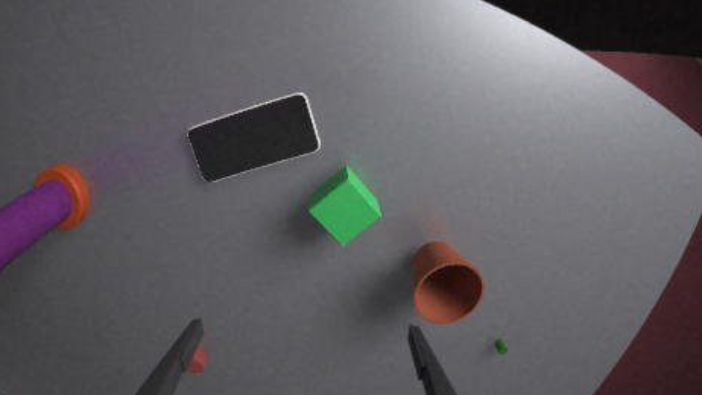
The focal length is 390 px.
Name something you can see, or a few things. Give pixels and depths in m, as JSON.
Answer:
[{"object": "phone", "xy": [254, 137], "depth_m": 0.415}, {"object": "cup", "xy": [445, 284], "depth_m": 0.478}, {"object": "block", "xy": [344, 205], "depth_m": 0.397}, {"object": "cylinder", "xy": [198, 362], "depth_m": 0.501}]

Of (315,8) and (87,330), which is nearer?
(315,8)

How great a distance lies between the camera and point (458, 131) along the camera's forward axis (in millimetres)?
432

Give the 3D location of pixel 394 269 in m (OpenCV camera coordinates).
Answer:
(0.056, 0.092, 0.487)

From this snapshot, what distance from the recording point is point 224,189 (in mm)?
441

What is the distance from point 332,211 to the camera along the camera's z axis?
0.398m

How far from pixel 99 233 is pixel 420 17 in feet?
1.604

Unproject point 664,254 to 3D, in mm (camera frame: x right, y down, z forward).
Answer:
(545, 92, 512)

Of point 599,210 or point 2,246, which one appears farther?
point 599,210

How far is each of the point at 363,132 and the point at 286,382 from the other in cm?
39.3

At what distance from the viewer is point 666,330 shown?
1587 millimetres

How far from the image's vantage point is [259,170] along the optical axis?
0.436m

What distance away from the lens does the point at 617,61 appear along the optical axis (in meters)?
1.118

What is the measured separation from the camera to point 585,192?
0.465 metres

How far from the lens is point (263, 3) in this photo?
37.4 centimetres

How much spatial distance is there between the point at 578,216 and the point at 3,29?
33.24 inches

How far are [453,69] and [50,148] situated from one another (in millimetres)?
521
